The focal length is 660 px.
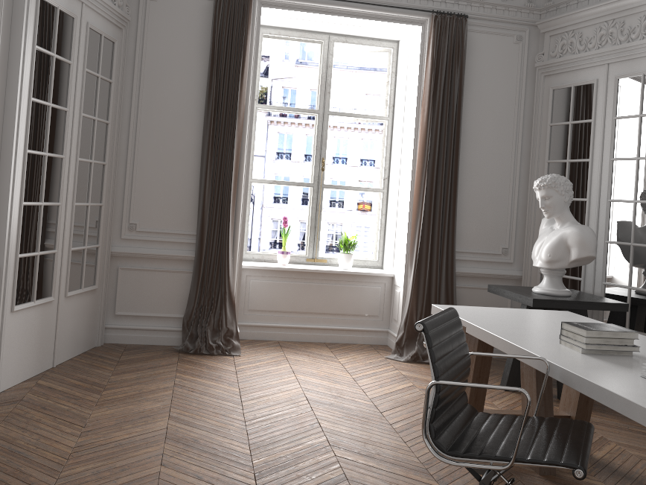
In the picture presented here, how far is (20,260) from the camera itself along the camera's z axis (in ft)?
13.7

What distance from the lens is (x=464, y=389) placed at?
107 inches

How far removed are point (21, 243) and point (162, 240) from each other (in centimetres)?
157

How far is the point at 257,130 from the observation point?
30.3ft

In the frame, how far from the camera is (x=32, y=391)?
4.19 meters

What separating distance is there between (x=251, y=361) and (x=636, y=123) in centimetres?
357

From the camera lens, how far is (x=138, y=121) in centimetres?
554

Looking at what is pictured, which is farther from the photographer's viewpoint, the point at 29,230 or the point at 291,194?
the point at 291,194

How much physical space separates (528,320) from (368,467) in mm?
1176

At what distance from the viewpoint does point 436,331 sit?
2424 millimetres

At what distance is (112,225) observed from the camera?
5.48 m

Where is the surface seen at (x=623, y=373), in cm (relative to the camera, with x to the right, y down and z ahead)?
(114, 50, 258)

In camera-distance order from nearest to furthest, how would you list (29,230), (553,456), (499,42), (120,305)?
(553,456) < (29,230) < (120,305) < (499,42)

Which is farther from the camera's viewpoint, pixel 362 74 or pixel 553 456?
pixel 362 74

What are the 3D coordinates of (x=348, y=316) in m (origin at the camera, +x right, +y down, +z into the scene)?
(0.24, 0.70, 6.37)

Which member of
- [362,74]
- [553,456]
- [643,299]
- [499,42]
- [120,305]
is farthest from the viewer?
[362,74]

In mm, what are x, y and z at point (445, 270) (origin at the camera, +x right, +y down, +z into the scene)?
(1110, 246, 6031)

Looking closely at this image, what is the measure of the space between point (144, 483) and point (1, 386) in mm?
1619

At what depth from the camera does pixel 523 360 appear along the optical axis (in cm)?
291

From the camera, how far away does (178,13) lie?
5.54 metres

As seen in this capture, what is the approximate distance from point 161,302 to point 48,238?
140 centimetres

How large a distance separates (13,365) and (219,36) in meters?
3.08

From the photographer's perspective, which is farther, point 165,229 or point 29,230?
point 165,229
